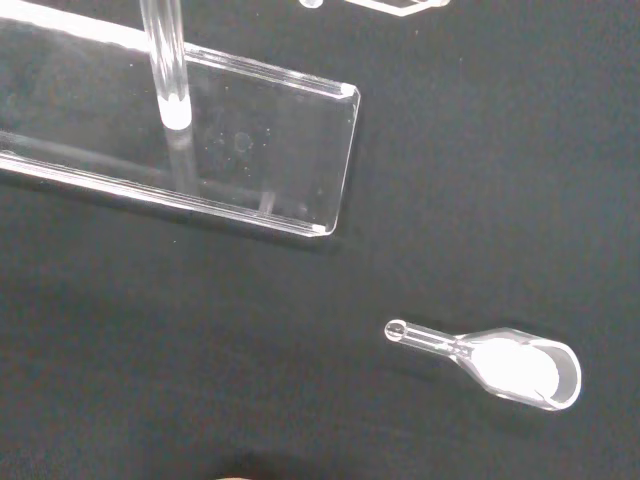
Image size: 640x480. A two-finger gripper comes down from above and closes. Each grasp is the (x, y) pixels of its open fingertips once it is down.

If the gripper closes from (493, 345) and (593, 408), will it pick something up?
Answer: No

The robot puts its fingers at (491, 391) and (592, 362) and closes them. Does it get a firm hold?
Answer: No

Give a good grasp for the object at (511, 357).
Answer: [[534, 435], [551, 322]]

